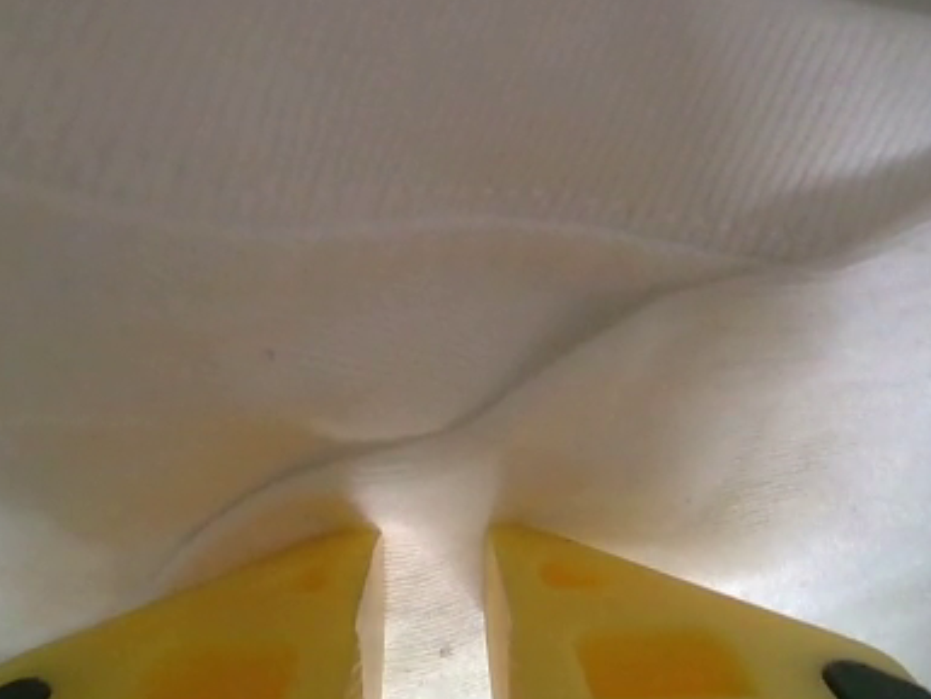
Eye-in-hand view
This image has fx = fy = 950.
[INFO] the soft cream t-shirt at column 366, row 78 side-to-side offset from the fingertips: left: 0.5 cm
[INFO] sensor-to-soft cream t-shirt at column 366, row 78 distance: 6.5 cm
